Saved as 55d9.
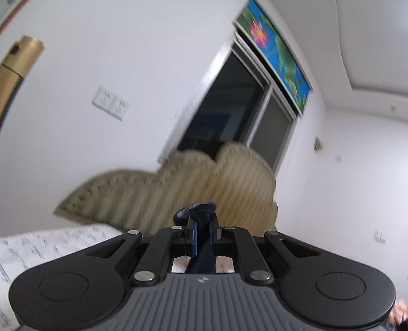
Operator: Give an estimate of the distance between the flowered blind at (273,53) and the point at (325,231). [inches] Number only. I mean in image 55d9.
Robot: 72.1
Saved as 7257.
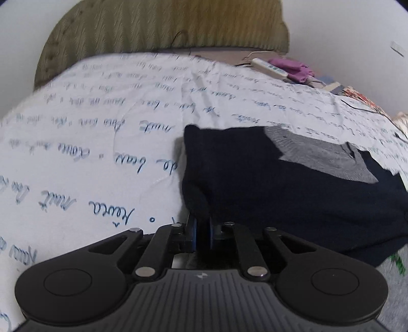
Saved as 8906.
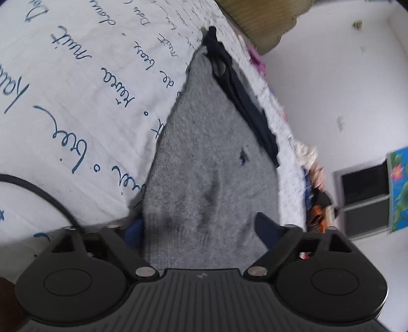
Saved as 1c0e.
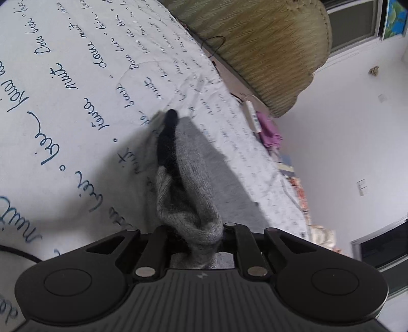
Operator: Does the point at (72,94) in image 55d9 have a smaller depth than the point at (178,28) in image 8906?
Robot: no
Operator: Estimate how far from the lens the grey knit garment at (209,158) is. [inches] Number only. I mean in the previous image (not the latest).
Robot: 9.1
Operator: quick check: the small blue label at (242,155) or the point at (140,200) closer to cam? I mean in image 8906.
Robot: point at (140,200)
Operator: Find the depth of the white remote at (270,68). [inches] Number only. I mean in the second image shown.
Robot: 27.0
